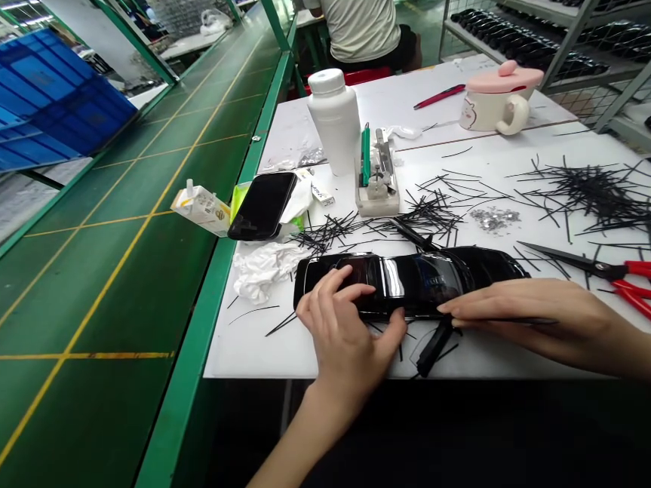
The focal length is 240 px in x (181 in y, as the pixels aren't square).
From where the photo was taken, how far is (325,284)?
0.761 feet

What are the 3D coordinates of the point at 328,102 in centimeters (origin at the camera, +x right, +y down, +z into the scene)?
(0.4, -24.5, 30.2)

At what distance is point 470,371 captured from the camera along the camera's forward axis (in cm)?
22.6

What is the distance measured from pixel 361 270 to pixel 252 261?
0.15 meters

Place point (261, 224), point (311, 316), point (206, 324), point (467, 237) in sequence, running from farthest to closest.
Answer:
1. point (261, 224)
2. point (206, 324)
3. point (467, 237)
4. point (311, 316)

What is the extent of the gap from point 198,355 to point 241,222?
0.27 meters

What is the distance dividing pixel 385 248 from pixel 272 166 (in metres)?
0.36

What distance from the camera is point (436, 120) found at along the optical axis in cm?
47.9

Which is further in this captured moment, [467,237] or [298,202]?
[298,202]

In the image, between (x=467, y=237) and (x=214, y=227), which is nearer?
(x=467, y=237)

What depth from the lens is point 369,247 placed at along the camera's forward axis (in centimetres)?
32.2

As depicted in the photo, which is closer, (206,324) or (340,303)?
(340,303)

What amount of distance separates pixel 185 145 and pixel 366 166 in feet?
2.14

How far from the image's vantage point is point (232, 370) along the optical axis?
11.46 inches

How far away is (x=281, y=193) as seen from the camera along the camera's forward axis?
16.70 inches

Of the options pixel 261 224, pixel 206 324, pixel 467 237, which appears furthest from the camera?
pixel 261 224

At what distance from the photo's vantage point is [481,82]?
36.8 cm

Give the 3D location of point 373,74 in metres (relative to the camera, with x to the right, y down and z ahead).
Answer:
(0.268, -1.266, 1.292)

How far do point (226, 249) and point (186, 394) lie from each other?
0.825 feet

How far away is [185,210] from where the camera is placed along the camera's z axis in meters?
0.34

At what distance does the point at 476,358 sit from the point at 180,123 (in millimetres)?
1137

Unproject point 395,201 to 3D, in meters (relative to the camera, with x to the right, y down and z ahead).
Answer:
(0.095, -0.077, 0.322)

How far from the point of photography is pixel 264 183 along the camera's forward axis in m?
0.42
